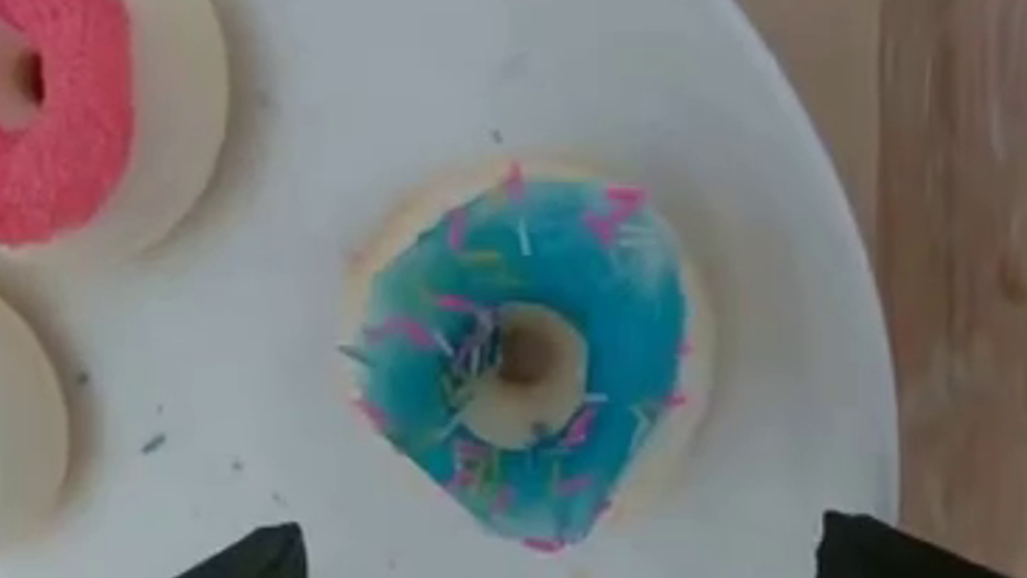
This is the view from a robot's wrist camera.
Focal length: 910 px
20 millimetres wide hole, the small blue donut at (526, 357) pass or not
True or false?
False.
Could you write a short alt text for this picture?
A blue-topped donut with colorful sprinkles sits on a white surface, with a pink-topped one partly visible at the upper left.
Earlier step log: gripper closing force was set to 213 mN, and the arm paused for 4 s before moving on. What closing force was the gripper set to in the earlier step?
The gripper's closing force was set to 213 mN.
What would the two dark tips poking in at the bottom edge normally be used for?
Gripping and picking up objects
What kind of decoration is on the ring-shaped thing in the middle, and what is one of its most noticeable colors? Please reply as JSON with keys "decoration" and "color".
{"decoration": "sprinkles", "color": "pink"}
